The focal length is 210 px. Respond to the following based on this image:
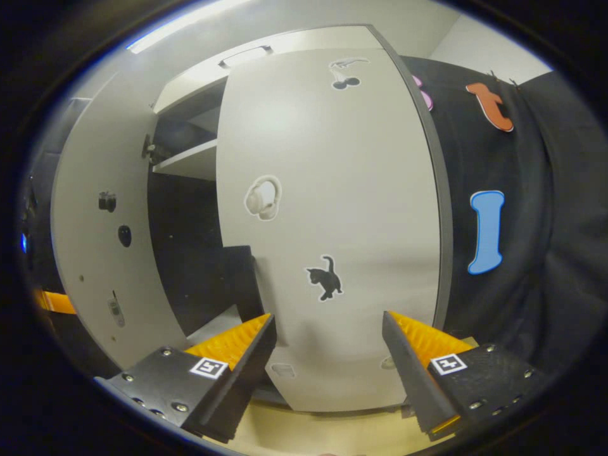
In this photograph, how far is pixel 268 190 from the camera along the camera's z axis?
0.218 m

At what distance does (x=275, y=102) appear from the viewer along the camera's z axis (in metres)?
0.209

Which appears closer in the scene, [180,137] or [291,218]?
[291,218]

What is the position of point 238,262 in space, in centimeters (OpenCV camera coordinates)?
(-6.4, 3.7, 18.8)

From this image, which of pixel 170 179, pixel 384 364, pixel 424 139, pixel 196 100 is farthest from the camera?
pixel 170 179

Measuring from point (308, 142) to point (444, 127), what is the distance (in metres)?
0.491

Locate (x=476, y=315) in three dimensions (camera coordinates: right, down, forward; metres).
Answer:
(0.599, 0.352, 0.460)

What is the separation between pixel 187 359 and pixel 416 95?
351 mm

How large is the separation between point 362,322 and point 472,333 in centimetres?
70.2

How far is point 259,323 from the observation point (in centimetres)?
13.1

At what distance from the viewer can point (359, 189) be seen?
201 mm

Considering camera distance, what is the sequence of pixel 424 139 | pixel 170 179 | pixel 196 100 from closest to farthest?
pixel 424 139 → pixel 196 100 → pixel 170 179

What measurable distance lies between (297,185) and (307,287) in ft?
0.421

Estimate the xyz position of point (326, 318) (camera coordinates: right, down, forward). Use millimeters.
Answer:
(25, 124, 221)

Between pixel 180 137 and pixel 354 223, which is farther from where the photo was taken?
pixel 180 137

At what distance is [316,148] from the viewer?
0.205 metres

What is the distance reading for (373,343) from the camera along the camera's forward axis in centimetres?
21.5

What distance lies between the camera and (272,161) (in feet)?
0.705

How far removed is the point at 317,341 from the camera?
0.227m

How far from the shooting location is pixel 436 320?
0.198 meters

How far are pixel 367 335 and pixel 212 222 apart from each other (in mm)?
513

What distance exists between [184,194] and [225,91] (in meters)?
0.313

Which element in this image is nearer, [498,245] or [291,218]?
[291,218]
